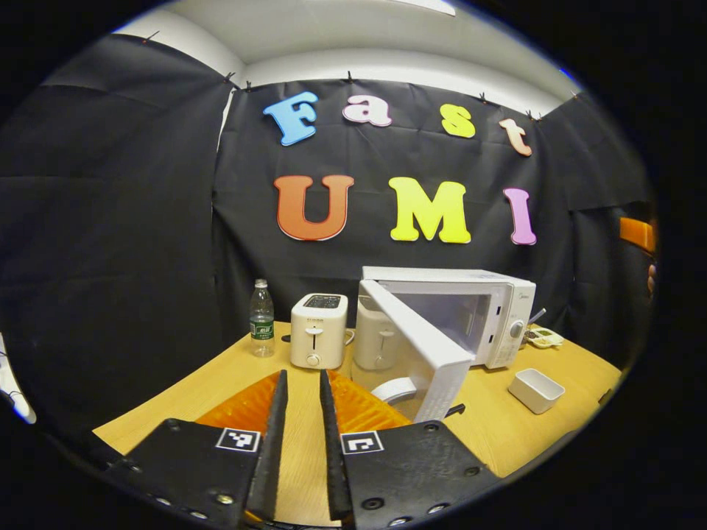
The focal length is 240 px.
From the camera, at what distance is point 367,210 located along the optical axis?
0.873 m

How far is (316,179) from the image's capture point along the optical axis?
86.0 cm

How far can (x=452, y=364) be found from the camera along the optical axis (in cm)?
12.5

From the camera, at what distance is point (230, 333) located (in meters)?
0.815

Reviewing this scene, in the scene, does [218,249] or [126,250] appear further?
[218,249]

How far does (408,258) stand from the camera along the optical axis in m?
0.881

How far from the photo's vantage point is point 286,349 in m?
0.578

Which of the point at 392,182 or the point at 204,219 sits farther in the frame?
the point at 392,182

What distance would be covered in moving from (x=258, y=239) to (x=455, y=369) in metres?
0.823

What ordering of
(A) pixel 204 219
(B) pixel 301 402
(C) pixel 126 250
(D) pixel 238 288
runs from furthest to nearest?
(D) pixel 238 288
(A) pixel 204 219
(C) pixel 126 250
(B) pixel 301 402

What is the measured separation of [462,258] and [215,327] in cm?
101.4

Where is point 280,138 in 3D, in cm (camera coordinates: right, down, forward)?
(-29.0, -62.6, 84.1)

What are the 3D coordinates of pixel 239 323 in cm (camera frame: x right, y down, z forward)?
(-44.0, 26.5, 82.0)

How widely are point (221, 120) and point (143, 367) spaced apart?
3.704 ft

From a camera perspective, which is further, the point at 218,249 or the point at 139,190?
the point at 218,249

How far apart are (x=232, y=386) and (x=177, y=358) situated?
0.453m

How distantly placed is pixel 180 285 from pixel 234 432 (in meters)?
0.777

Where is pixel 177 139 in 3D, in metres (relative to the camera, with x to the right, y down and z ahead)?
(-0.584, -0.511, 0.532)

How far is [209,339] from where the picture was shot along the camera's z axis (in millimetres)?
730

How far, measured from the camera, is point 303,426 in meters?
0.283

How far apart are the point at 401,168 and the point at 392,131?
0.714 feet

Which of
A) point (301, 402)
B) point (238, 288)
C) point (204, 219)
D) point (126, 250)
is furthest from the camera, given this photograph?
point (238, 288)

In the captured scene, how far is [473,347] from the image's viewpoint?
485 mm
